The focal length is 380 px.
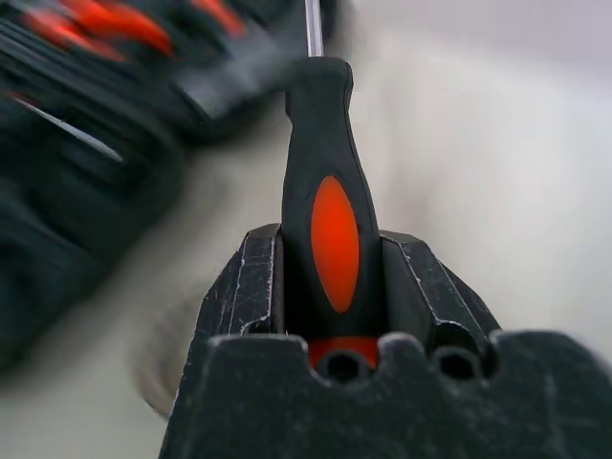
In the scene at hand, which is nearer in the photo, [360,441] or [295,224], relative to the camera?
[360,441]

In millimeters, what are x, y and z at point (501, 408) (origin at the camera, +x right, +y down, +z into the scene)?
(27, 25, 51)

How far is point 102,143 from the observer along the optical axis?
183 mm

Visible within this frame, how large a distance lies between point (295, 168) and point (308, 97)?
0.071 ft

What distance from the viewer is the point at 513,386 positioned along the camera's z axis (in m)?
0.054

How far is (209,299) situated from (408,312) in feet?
0.120

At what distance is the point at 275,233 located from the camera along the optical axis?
8.9cm

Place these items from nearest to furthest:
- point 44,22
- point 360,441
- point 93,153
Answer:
point 360,441 → point 93,153 → point 44,22

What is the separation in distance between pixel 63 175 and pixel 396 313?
0.556 ft

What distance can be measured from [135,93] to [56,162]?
0.166ft

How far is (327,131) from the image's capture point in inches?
3.75

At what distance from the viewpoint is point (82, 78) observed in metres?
0.198

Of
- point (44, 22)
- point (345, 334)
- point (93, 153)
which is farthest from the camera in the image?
point (44, 22)

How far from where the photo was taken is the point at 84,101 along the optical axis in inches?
7.49

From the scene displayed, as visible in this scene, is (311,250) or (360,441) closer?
(360,441)

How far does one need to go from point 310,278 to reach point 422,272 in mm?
24

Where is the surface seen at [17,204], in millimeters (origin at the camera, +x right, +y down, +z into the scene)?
(-127, -10, 167)

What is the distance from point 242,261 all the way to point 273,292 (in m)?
0.013

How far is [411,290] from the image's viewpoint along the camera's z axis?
0.228 feet

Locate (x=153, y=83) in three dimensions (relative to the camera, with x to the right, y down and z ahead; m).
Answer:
(-0.077, -0.075, 0.196)

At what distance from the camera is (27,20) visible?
8.47 inches

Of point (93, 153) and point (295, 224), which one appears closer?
point (295, 224)

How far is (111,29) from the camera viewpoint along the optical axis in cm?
21.5
